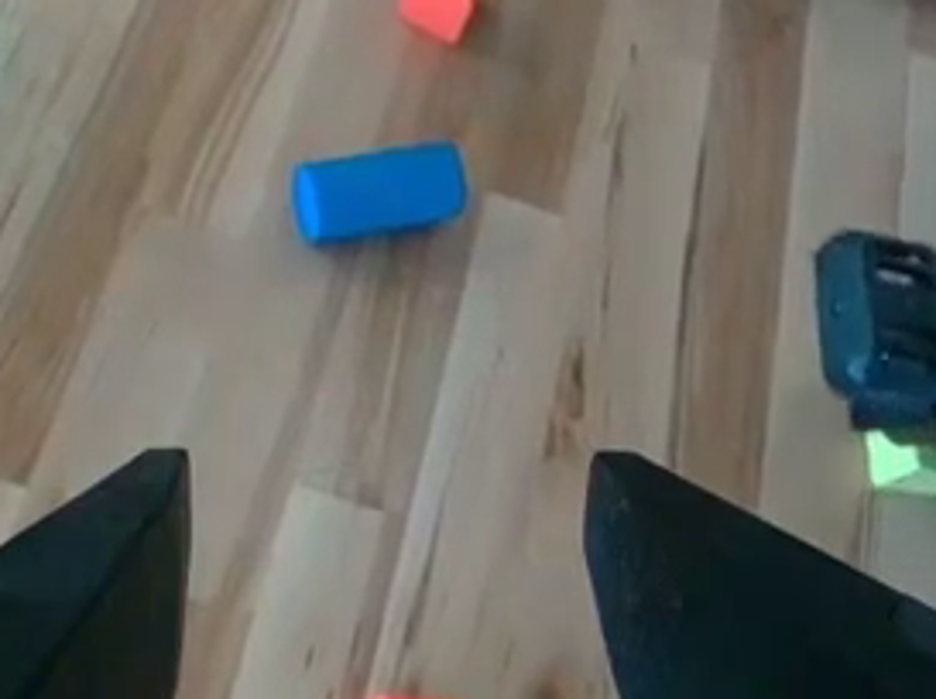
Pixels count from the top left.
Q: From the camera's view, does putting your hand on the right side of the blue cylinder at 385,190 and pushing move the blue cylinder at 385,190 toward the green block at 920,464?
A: no
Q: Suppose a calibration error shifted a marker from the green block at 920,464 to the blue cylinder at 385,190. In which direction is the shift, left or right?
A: left
